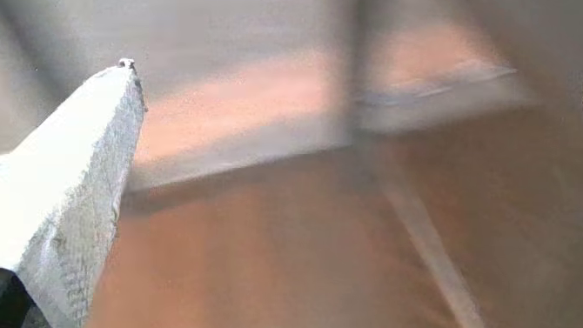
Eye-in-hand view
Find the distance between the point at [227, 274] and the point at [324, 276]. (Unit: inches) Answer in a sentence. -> The straight-line distance between the point at [227, 274] and the point at [324, 276] is 5.7 inches.
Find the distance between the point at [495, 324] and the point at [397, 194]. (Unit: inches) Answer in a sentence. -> The straight-line distance between the point at [495, 324] and the point at [397, 194] is 9.7 inches.
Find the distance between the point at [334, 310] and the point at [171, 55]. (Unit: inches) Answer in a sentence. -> The straight-line distance between the point at [334, 310] and the point at [171, 55] is 23.3 inches.
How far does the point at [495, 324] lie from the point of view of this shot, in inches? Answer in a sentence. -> The camera sees the point at [495, 324] at a depth of 31.7 inches.
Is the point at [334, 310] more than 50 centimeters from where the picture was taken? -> Yep
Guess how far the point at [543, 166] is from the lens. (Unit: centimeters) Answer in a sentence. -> Seen from the camera, the point at [543, 166] lies at a depth of 94.2 centimeters.
